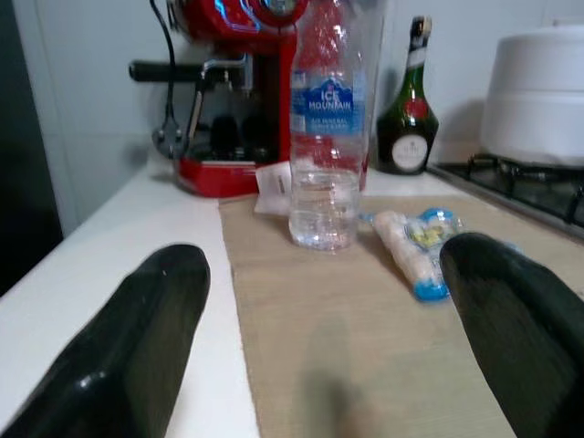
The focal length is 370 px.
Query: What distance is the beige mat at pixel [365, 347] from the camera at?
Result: 8.3 inches.
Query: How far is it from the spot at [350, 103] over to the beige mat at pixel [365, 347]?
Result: 6.8 inches.
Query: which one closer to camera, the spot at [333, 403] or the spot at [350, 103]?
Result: The spot at [333, 403].
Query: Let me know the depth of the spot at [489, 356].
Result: 3.2 inches.
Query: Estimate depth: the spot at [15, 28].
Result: 21.1 inches.
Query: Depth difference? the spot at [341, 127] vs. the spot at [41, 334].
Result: 3.0 inches.
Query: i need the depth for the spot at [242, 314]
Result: 9.3 inches.
